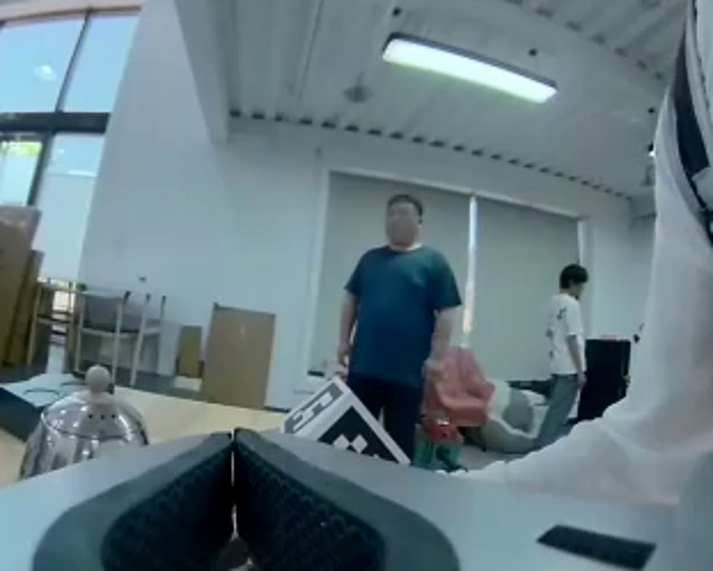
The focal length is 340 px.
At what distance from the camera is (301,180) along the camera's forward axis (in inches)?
134.14

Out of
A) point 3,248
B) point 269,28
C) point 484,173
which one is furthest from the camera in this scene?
point 484,173

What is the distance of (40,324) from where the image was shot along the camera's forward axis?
188.1 centimetres

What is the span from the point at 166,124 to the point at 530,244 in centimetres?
443.7

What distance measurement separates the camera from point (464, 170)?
4.090 m

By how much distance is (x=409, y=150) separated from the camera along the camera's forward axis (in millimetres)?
3858

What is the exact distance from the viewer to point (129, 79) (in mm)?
2659

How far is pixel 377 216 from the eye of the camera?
3811 mm

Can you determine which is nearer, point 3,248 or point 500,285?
point 3,248

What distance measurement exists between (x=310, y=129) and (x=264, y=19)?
151.0 centimetres

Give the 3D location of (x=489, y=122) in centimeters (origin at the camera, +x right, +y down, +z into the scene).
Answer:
(138.4, -153.9, 336.9)

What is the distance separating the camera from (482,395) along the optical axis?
11.176 feet

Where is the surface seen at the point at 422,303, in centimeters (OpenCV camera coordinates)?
(34.2, 9.4, 188.2)

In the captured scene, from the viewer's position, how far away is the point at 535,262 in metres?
4.485

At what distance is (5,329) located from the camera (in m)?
1.555

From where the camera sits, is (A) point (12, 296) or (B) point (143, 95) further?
(B) point (143, 95)

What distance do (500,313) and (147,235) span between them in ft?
13.180

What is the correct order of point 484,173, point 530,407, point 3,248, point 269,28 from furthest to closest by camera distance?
1. point 484,173
2. point 530,407
3. point 269,28
4. point 3,248

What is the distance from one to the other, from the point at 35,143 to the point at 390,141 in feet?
13.288

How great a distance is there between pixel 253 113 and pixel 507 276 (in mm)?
3448

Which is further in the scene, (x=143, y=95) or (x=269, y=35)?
(x=143, y=95)

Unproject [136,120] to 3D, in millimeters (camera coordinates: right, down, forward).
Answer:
(-2067, -1679, 2708)

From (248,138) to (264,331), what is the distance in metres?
1.955
